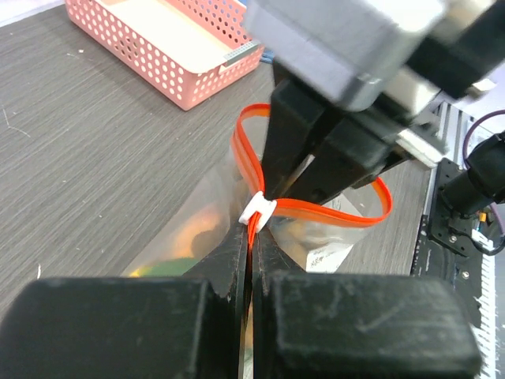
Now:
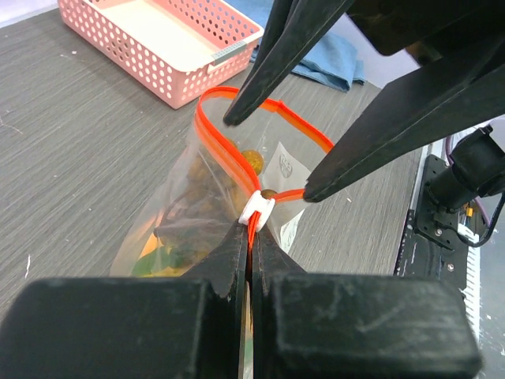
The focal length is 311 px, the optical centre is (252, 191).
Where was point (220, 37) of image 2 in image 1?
[230, 35]
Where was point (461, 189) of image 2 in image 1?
[476, 195]
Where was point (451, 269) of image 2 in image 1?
[466, 277]
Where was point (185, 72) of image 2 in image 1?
[196, 73]
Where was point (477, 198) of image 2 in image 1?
[493, 204]
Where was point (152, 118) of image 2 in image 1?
[162, 119]
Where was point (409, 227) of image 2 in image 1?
[422, 233]
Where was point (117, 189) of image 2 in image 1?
[127, 194]
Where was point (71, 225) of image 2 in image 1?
[81, 233]
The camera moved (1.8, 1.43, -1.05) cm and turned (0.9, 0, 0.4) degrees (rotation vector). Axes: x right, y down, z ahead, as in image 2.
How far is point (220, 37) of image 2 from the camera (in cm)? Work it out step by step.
Match in image 1: (230, 35)
Lens distortion: small
Corrected for the turn = (230, 35) rotated by (-0.9, 0, -0.4) degrees = (229, 41)
Shift in x = 229 − 220 = 9 px, too small to triangulate
Depth ≈ 58.7 cm
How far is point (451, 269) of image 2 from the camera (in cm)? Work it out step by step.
Match in image 1: (466, 277)
Lens distortion: small
Corrected for the turn = (466, 277) rotated by (-0.9, 0, -0.4) degrees = (468, 281)
Shift in x = 468 − 451 = 17 px
Pixels from centre = 468 − 252 = 216 px
Depth = (focal length × move right − pixels from centre × move ahead) / shift = (311 × 1.8 − 216 × (-1.05)) / 17 = (559.8 − (-226.8)) / 17 = 786.6 / 17 = 46.3 cm
